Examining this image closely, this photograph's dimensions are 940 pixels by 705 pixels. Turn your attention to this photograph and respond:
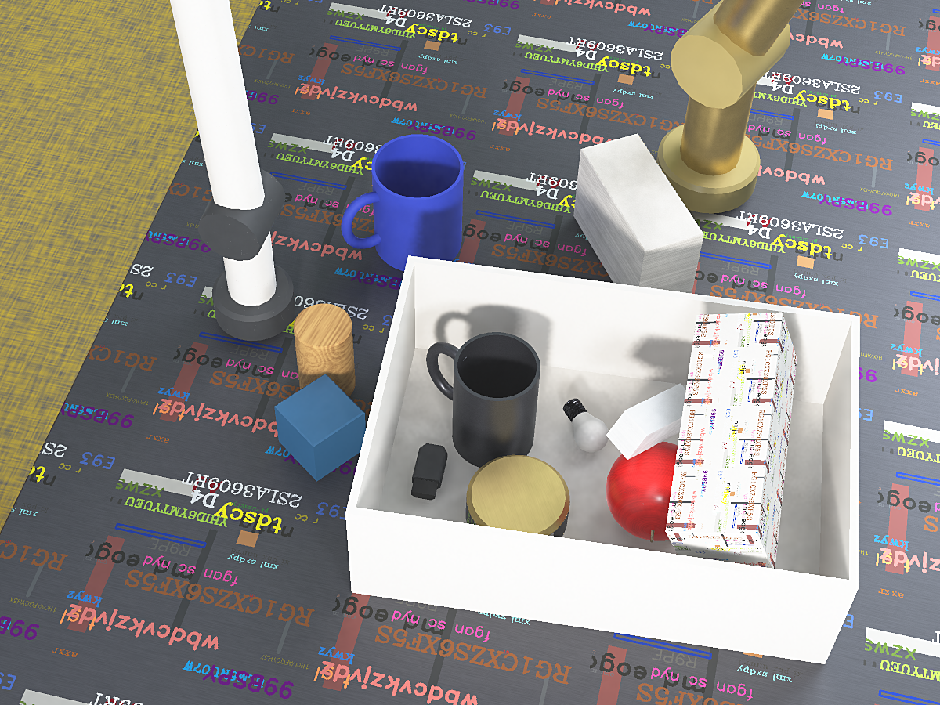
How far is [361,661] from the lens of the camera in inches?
48.15

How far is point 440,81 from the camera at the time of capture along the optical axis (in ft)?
5.356

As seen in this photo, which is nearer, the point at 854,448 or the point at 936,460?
the point at 854,448

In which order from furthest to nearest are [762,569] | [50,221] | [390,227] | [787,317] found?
[50,221], [390,227], [787,317], [762,569]

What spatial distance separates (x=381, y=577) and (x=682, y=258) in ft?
1.330

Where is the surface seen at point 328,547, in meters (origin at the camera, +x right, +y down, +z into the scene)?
(-0.116, 0.161, 1.285)

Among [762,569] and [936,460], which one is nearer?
[762,569]

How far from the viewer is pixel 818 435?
1362 mm

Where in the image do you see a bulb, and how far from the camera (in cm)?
(586, 427), 132.7 cm

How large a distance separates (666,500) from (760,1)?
433mm

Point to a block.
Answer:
[635, 217]

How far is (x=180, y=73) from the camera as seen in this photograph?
118.02 inches

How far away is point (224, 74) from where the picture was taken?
118.8cm

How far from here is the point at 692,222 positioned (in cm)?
139.2

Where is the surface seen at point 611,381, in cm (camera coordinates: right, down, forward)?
(12.6, 2.6, 139.3)

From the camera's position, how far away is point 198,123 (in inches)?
48.60

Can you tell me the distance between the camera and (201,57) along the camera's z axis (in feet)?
3.839

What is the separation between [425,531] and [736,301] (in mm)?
338

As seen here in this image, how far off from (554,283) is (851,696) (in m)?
0.409
